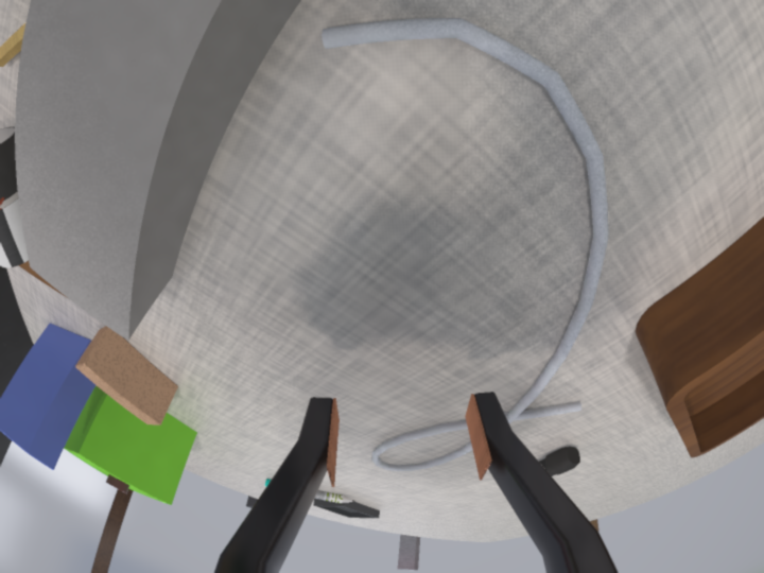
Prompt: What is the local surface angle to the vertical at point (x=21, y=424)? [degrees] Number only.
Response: 0

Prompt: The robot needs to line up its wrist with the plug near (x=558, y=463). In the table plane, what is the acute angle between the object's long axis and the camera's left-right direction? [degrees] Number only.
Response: 65

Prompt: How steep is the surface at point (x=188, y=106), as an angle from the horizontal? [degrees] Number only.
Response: 90

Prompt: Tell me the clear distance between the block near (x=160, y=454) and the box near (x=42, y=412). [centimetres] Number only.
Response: 1.7

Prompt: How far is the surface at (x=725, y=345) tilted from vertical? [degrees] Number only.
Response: 0

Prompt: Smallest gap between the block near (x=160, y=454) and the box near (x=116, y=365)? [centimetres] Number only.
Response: 5.3

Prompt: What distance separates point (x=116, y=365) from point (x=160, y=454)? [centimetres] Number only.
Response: 11.7

